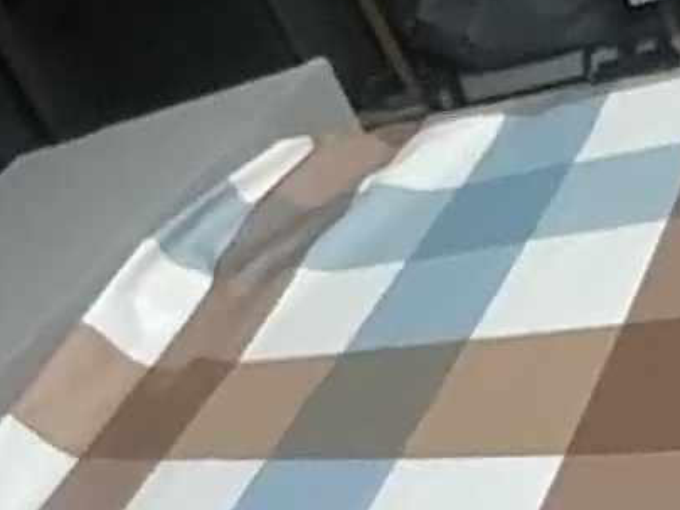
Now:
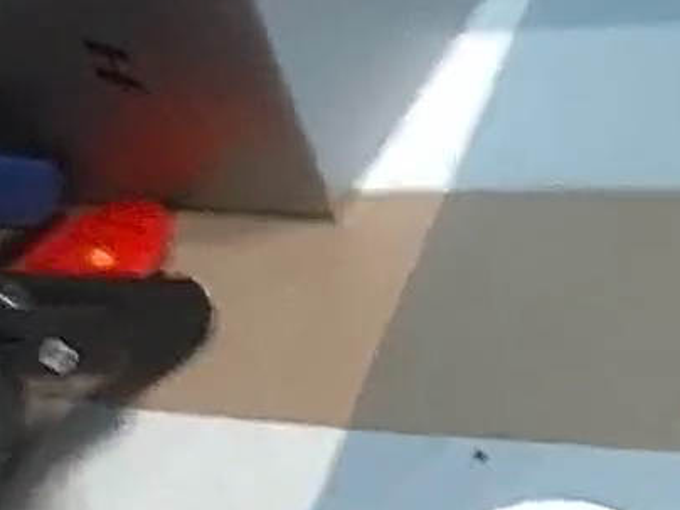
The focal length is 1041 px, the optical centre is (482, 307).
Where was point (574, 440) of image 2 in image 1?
out of view
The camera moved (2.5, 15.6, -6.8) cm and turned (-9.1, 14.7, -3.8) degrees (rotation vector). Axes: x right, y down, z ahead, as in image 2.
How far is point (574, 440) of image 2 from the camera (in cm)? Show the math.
In image 1: out of view, so can't triangulate
Depth ≈ 16.0 cm
